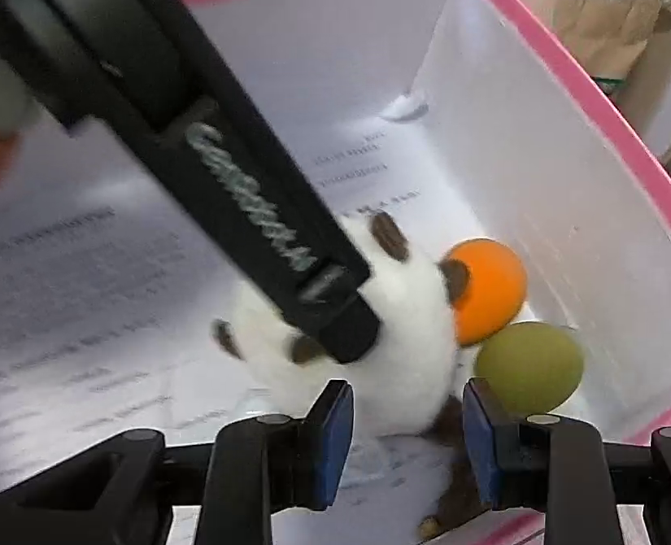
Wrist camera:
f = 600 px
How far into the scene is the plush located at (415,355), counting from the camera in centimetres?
18.9 cm.
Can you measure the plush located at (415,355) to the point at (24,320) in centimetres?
16.9 cm.
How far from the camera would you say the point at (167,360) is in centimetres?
24.4 cm.
